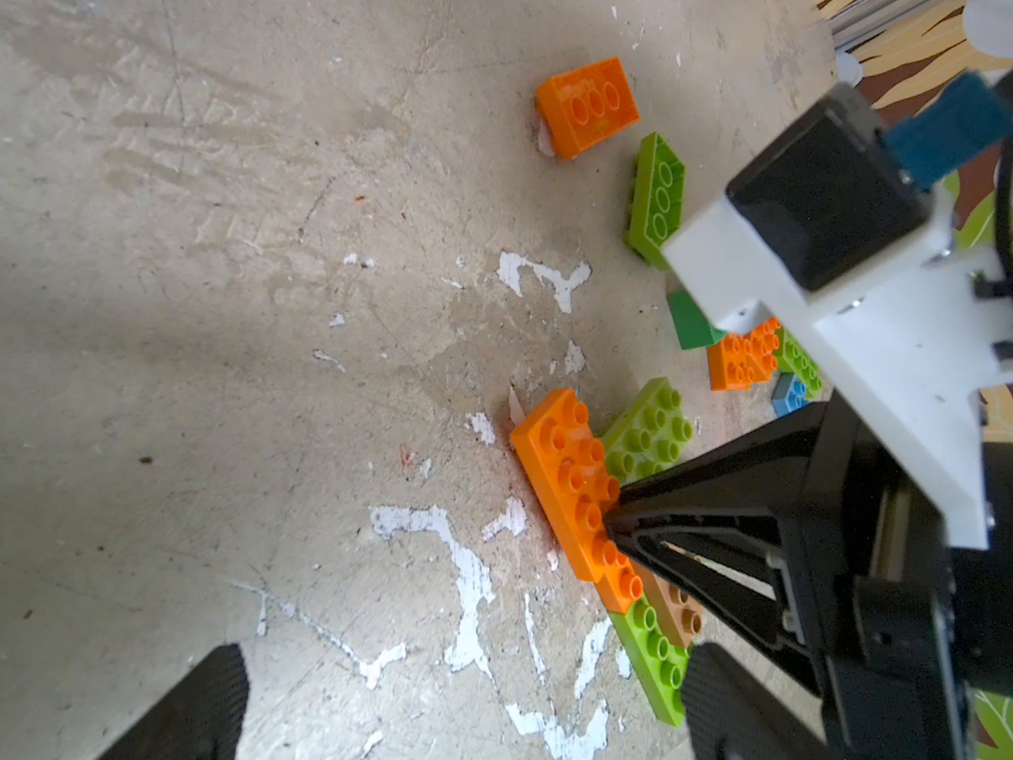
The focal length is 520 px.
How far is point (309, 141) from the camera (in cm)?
16.1
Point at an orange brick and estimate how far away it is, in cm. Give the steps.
Pixel: (558, 449)
Endpoints: (539, 405), (633, 602)
Size in pixels = √((633 − 539)² + (602 − 405)²) = 218 px
True size ≈ 8.6 cm
Distance = focal length × true size / size in pixels = 520 × 8.6 / 218 = 20.5 cm
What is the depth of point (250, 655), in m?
0.133
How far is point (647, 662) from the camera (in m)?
0.217
